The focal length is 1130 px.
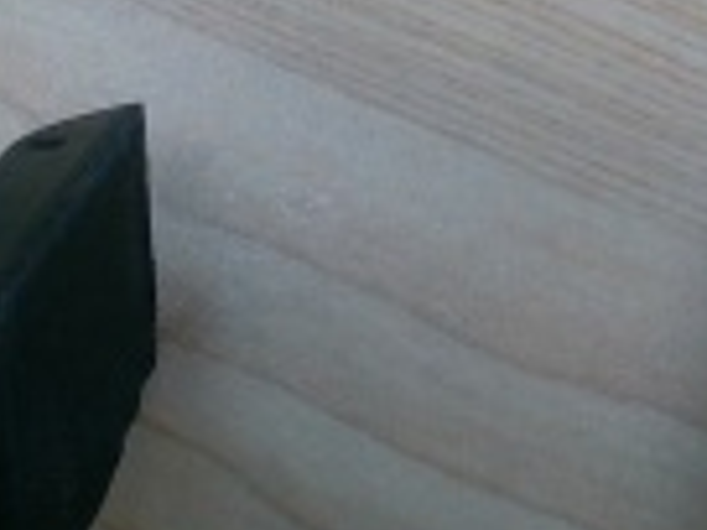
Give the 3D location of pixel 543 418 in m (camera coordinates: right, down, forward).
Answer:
(0.018, 0.014, 0.106)

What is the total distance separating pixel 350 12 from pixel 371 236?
0.027 metres

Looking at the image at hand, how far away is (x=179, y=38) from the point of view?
12.3 cm

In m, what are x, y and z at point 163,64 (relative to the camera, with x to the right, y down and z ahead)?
(-0.021, -0.022, 0.122)

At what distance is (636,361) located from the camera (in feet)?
0.352

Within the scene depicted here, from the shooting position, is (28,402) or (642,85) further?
(642,85)

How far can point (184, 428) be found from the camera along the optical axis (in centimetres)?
10.6

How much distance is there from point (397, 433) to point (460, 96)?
0.037m

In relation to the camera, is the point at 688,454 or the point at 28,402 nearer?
the point at 28,402

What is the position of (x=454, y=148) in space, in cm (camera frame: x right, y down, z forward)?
(1.1, -1.2, 11.7)

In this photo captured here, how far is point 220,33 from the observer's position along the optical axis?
12.3cm

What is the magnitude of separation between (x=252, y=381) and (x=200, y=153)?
0.025 m

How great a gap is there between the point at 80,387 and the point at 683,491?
0.055 metres

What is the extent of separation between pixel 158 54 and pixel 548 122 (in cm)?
4.3

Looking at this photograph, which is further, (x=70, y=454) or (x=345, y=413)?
(x=345, y=413)

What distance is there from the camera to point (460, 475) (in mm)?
104

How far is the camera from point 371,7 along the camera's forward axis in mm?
124

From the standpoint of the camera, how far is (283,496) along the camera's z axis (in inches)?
4.09

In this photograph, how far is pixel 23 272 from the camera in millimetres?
69

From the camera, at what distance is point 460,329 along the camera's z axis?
109 millimetres
